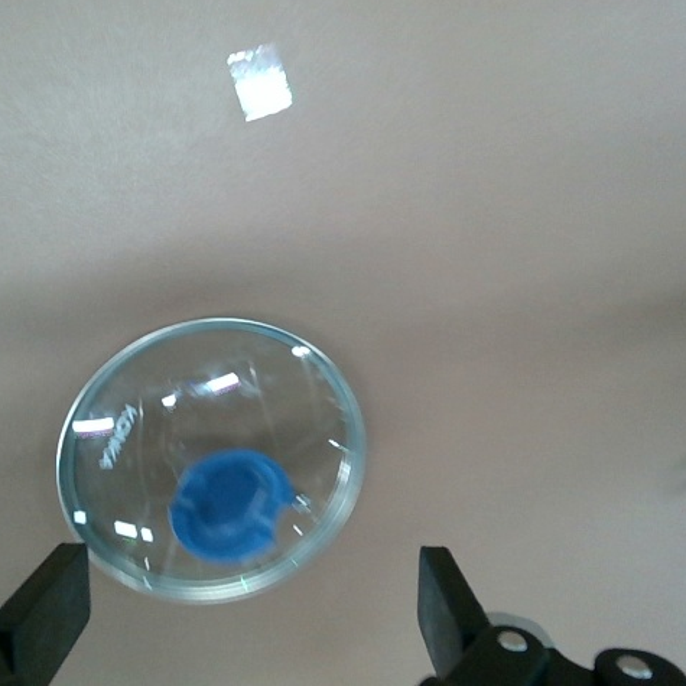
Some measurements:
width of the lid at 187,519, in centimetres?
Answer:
17.3
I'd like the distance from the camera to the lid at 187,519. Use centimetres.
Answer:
26.8
